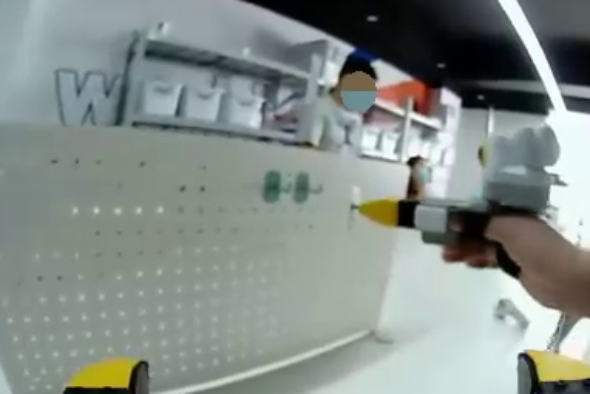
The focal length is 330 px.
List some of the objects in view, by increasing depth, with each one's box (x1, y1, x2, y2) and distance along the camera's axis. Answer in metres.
- green plastic part: [263, 170, 283, 204], 0.440 m
- green plastic part: [292, 173, 310, 204], 0.481 m
- white storage bin: [141, 80, 184, 116], 1.877 m
- grey metal shelf: [142, 37, 315, 85], 1.973 m
- white storage bin: [181, 87, 224, 122], 2.103 m
- grey metal shelf: [133, 114, 297, 144], 2.289 m
- white storage bin: [219, 93, 264, 128], 2.367 m
- white storage bin: [378, 131, 402, 155], 3.827 m

